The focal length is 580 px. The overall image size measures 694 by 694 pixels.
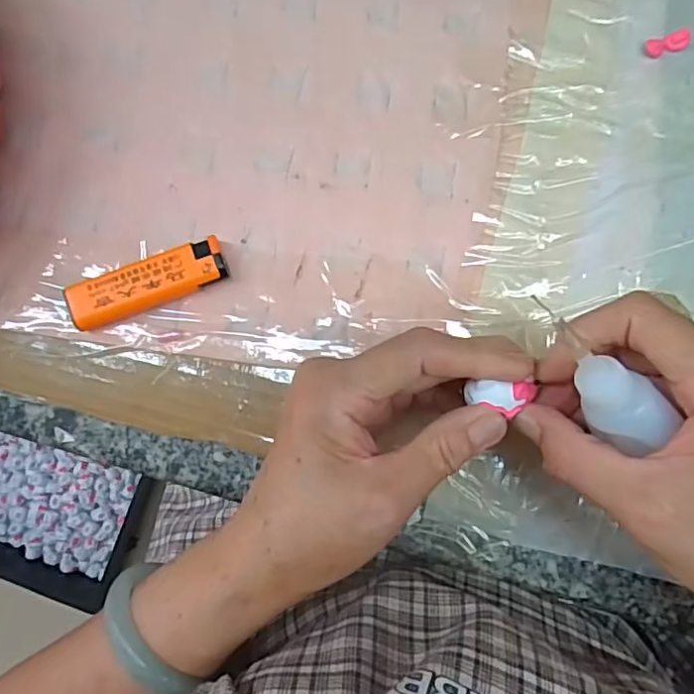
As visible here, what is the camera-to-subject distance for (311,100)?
1.031ft

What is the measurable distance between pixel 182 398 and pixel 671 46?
0.317 metres

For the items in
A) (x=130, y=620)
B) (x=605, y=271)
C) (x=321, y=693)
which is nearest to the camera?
(x=321, y=693)

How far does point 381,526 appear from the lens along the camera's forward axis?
8.00 inches

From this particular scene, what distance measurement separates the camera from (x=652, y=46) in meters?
0.307

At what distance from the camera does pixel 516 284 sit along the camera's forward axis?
0.296 m

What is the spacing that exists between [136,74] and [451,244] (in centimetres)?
19.7

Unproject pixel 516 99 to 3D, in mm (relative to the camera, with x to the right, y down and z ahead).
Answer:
(90, -131, 306)

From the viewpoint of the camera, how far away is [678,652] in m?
0.365

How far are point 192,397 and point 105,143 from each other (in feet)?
0.485

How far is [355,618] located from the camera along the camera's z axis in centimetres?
24.3

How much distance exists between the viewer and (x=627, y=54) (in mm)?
309

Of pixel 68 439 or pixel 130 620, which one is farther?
pixel 68 439

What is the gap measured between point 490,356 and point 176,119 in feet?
0.715

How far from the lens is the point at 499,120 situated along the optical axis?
12.05 inches

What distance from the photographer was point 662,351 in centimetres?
18.8

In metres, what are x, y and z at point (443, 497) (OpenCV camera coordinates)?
(0.049, 0.076, 0.291)

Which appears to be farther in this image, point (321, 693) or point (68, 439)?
point (68, 439)

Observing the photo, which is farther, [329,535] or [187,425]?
[187,425]

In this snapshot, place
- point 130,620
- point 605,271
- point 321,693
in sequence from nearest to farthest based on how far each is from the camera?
point 321,693 < point 130,620 < point 605,271

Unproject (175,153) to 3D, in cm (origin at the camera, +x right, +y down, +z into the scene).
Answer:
(-9.2, -10.4, 31.2)

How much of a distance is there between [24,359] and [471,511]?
0.243 metres

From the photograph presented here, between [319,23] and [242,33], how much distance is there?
0.043 m
